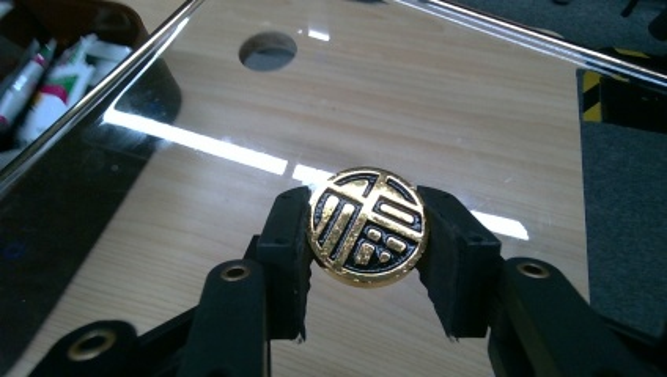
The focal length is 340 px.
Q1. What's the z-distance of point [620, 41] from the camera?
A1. 119.1cm, roughly.

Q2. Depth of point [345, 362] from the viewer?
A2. Roughly 18.2cm.

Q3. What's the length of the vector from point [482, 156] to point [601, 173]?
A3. Close to 96.4cm.

